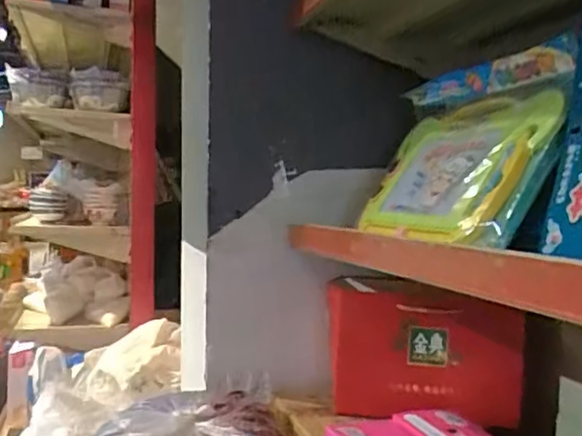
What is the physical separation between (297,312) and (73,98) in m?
1.520

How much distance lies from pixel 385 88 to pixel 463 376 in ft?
1.965

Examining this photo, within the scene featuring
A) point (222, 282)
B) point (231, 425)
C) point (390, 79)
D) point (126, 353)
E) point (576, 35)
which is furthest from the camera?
point (126, 353)

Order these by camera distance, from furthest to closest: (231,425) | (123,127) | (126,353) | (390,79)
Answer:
(123,127), (126,353), (390,79), (231,425)

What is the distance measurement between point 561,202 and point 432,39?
0.510 metres

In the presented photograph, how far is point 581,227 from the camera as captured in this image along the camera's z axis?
25.94 inches

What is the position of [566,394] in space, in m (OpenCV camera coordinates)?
(0.442, 0.284, 0.971)

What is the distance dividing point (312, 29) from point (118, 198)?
3.947 feet

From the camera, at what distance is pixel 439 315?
99.2 cm

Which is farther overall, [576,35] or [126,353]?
[126,353]

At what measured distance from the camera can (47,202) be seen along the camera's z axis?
7.107ft

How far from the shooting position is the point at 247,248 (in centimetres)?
109.0

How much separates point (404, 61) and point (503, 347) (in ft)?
1.808

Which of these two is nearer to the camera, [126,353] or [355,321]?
[355,321]

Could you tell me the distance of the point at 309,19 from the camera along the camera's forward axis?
1.081 metres

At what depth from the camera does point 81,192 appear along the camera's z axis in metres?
2.191

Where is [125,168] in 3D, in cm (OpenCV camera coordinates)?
(-75.4, -22.5, 273.8)

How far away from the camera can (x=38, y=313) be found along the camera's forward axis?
2147mm

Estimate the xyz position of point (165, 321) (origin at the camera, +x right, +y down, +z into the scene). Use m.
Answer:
(-0.403, 0.330, 1.927)

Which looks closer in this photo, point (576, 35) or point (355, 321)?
point (576, 35)

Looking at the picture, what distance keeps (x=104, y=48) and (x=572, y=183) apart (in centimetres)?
210.8

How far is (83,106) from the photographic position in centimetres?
221.3

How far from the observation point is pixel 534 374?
98.5 centimetres
